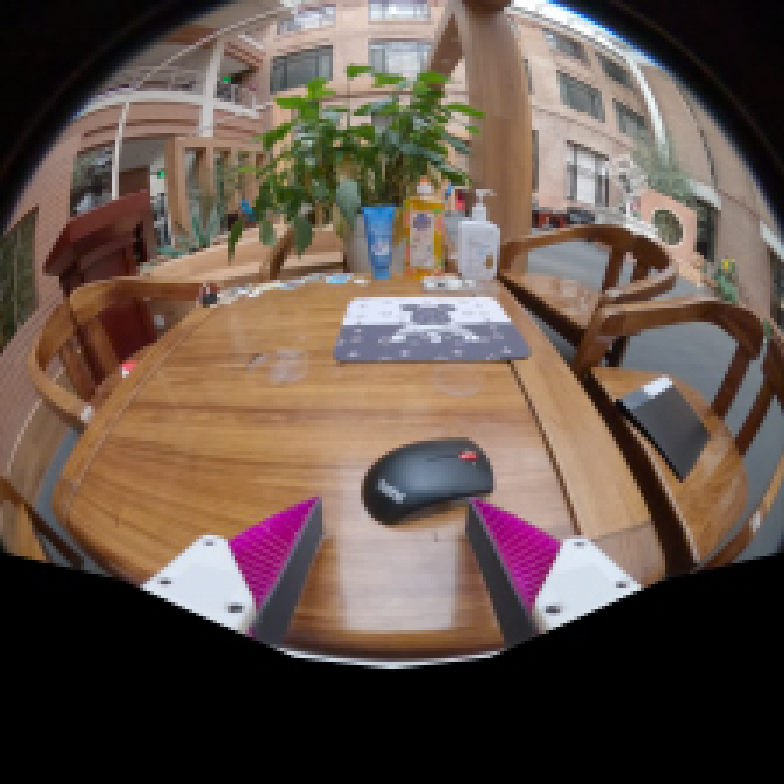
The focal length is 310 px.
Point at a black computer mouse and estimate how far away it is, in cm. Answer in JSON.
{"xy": [428, 477], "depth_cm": 20.2}
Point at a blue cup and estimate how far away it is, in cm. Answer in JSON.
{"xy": [379, 239], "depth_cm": 57.0}
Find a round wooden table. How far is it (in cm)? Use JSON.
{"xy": [211, 439], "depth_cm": 26.7}
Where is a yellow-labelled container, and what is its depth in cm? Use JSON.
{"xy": [425, 236], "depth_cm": 55.2}
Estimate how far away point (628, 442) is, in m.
0.47
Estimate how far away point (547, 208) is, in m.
5.22
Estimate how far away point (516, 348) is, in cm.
37.8
